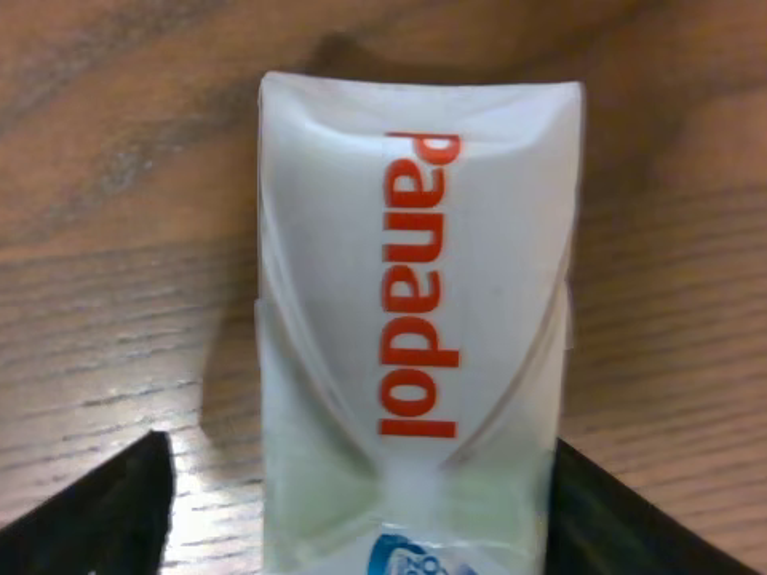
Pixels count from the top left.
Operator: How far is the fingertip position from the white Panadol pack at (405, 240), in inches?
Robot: 1.8
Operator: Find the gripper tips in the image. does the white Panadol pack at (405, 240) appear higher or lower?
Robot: higher
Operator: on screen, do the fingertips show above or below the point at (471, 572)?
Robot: above
